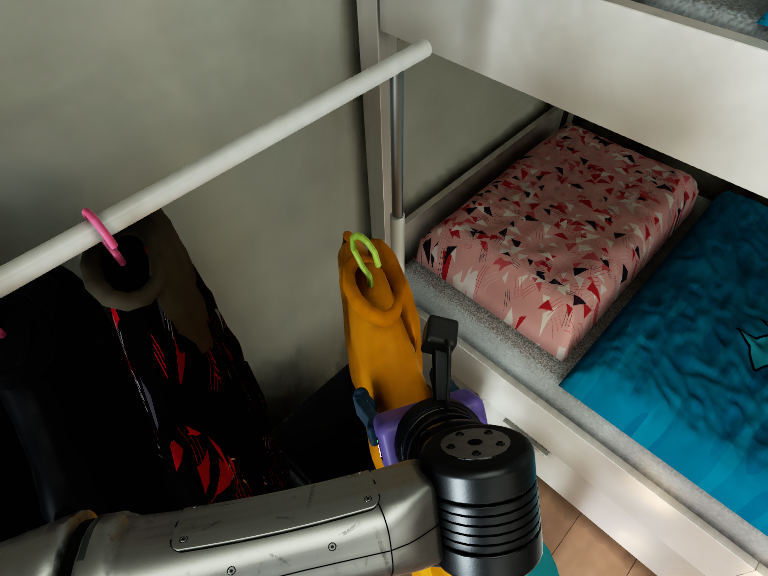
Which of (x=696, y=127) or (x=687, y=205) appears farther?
(x=687, y=205)

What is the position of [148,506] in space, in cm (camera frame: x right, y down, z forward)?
(-24.5, 22.7, 51.4)

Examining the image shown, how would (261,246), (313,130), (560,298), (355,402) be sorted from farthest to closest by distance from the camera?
(560,298) → (261,246) → (313,130) → (355,402)

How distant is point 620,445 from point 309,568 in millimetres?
1167

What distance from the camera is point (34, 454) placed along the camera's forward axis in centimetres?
41.4

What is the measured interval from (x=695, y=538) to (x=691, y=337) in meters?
0.473

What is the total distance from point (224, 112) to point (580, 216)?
1.014m

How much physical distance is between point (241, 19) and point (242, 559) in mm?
830

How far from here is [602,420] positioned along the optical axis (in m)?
1.215

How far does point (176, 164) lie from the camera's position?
0.878 m

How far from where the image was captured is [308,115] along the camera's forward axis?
541mm

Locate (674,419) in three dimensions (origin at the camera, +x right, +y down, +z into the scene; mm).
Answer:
(651, 295, 1110)

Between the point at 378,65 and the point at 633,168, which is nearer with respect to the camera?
the point at 378,65

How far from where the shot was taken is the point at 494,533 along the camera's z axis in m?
0.265

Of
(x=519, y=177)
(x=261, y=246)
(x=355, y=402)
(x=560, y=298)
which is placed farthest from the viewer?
(x=519, y=177)

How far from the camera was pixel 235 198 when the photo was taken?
1019 millimetres

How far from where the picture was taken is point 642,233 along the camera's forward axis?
1.402 m

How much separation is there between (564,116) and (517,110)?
263 mm

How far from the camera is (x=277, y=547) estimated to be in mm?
251

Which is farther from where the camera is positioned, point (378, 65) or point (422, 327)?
point (422, 327)

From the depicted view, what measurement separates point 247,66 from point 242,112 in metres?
0.082

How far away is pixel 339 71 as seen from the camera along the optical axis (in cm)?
103.5

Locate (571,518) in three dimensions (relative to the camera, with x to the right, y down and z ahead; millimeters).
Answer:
(600, 738, 1584)
